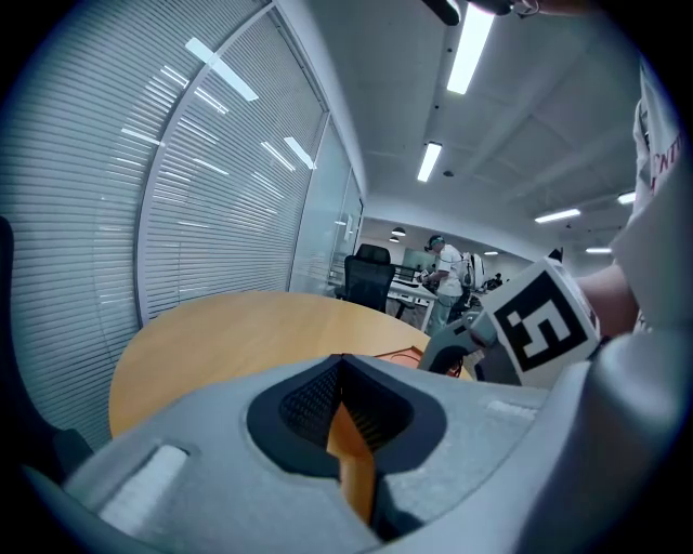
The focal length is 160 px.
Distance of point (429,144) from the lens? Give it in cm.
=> 185.4
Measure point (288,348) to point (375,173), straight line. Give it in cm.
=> 464.2
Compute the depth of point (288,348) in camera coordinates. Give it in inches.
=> 16.2
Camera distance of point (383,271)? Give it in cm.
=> 160.6
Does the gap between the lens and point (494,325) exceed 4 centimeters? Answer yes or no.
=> yes
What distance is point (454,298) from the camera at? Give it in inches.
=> 78.5
